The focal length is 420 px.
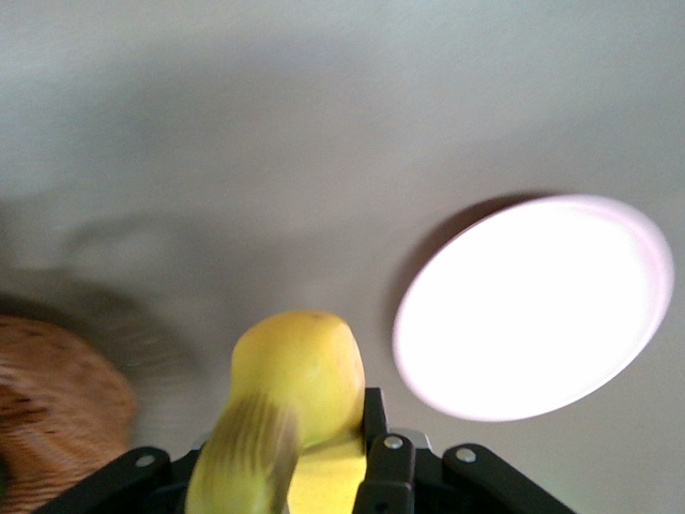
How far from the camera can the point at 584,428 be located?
1.297ft

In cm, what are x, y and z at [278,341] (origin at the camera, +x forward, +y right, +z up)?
(13.0, -2.1, -2.6)

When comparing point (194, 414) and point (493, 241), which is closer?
point (493, 241)

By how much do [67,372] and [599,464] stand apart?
0.491 metres

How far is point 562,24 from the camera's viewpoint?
0.227m

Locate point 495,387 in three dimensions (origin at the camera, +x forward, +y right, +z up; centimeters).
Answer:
(34.2, 12.4, -10.6)

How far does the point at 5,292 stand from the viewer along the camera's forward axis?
0.944 feet

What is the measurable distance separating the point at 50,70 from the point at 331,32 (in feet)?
0.505

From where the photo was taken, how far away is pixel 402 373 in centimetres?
34.6

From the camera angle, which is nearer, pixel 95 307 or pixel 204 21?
pixel 204 21

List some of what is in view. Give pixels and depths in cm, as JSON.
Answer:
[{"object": "pink plate", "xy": [535, 311], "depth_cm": 30.9}, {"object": "banana", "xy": [294, 375], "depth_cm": 12.1}]

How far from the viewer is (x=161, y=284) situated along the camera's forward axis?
292 millimetres

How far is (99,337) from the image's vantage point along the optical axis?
0.312 meters

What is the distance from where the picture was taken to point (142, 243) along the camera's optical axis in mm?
276

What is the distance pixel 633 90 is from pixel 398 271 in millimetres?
181

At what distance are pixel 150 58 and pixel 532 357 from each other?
33.6cm

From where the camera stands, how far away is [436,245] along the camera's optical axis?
289mm
